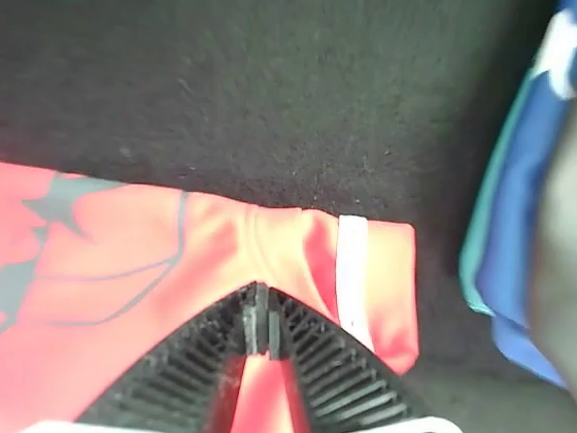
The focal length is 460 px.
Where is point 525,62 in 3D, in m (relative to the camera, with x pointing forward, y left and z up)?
(0.183, -0.093, 0.060)

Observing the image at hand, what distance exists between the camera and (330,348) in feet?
0.343

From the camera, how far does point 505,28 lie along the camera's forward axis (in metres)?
0.180

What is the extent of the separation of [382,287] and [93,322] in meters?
0.115

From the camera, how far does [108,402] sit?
8.6 cm

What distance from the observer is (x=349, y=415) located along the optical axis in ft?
0.280

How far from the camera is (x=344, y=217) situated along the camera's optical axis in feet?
0.594

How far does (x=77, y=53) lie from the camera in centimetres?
18.2

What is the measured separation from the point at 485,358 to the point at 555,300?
80 millimetres

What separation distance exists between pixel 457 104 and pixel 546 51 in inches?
1.40

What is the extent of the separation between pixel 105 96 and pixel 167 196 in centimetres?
4.6

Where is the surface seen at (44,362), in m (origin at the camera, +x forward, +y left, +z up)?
(0.188, 0.098, -0.059)

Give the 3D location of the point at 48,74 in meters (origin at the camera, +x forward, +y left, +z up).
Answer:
(0.183, 0.093, 0.055)

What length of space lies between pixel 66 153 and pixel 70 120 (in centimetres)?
1.3

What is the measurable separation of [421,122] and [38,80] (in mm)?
151

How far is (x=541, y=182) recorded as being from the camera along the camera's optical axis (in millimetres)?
147

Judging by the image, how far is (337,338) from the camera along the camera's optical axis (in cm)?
10.8

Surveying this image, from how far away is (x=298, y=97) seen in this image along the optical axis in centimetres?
18.5
